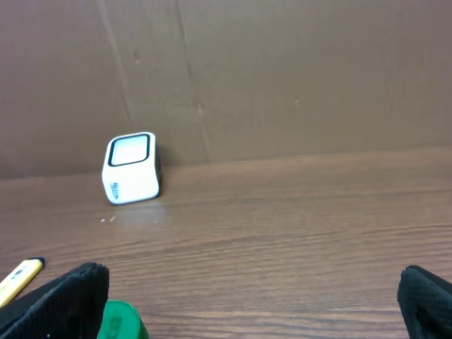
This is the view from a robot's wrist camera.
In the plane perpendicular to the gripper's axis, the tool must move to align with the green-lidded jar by 9.0 cm to the left and 11.2 cm down.
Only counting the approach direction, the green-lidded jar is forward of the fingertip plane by 7.0 cm.
